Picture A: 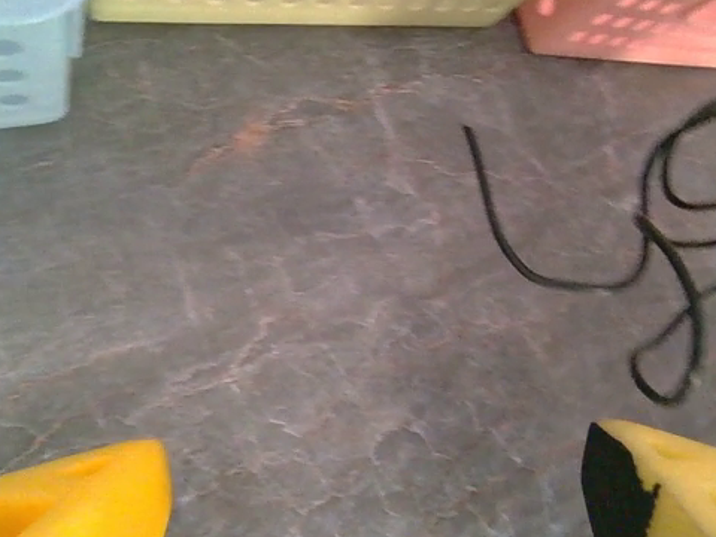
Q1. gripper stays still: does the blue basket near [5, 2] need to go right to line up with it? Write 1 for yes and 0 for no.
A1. 1

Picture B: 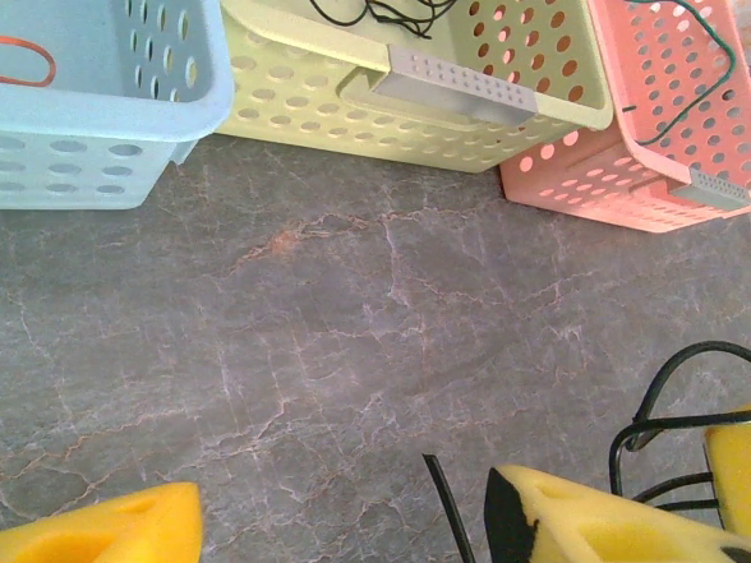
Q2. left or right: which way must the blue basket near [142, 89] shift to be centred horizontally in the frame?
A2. right

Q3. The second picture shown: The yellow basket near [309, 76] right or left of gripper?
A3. left

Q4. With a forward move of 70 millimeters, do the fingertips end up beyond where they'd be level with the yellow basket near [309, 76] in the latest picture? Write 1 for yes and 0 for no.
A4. 0

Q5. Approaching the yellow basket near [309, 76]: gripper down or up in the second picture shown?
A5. up

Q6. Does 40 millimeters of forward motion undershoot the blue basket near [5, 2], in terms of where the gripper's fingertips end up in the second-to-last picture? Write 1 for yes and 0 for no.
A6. 1

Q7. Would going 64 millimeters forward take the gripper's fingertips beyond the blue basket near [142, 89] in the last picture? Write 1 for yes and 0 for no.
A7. 0

